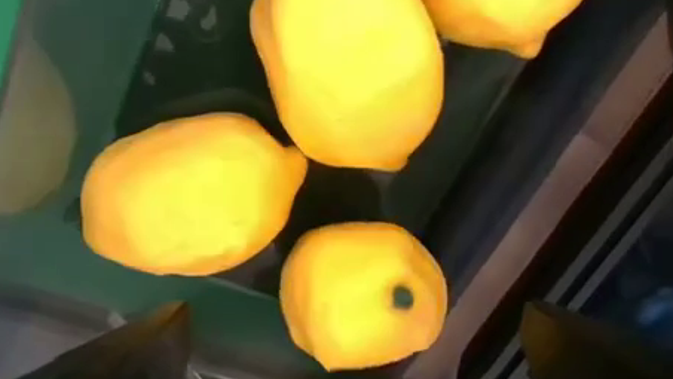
(1) Could you tell me how far to the left or right the dark grey basket at <23, 237> is from the fingers? In millimetres, please. Roughly is fine. Return JSON. Use signs: + is right.
Solution: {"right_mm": -120}
(2) How far ahead of your fingertips is the dark grey basket at <23, 237>, counting only the way the gripper faces? In millimetres, please. Roughly is fine. Return JSON.
Solution: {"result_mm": 71}
